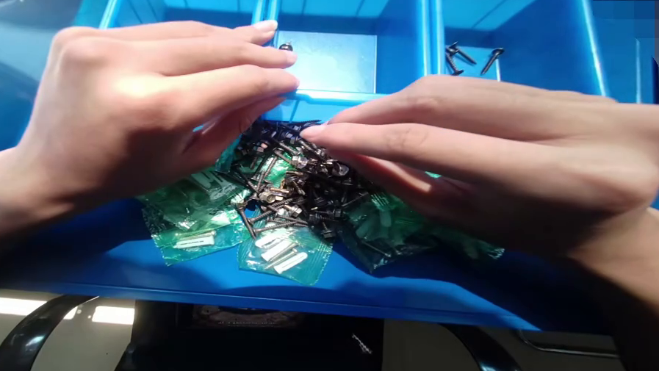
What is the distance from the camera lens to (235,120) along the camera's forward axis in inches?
4.15

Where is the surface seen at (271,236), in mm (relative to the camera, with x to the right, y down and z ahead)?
(-40, 46, 155)

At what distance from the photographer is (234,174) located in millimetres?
142

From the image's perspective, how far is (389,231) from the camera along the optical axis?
177 millimetres

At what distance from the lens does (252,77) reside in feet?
0.27

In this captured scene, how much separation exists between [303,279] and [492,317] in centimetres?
12.6

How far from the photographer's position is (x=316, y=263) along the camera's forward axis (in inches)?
6.44

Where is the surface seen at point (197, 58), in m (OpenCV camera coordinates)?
(-0.046, -0.061, 0.071)

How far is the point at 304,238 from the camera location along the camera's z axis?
0.535 feet

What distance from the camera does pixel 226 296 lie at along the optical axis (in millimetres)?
147

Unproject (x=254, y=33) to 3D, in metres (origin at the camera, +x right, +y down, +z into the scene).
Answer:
(-0.038, -0.107, 0.112)

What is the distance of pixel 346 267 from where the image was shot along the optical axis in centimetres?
17.1

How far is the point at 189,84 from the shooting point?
0.205ft
